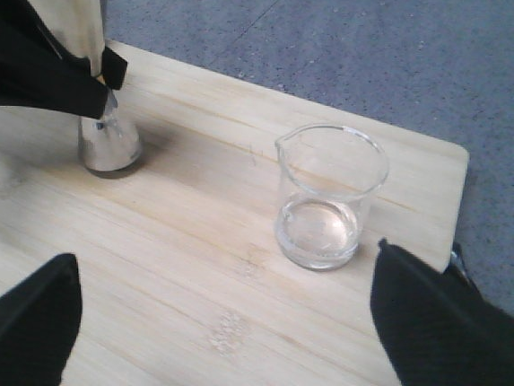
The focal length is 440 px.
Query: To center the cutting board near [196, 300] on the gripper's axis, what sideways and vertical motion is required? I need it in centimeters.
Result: left by 2 centimeters, down by 7 centimeters
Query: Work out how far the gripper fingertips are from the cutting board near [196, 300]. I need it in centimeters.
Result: 10 centimeters
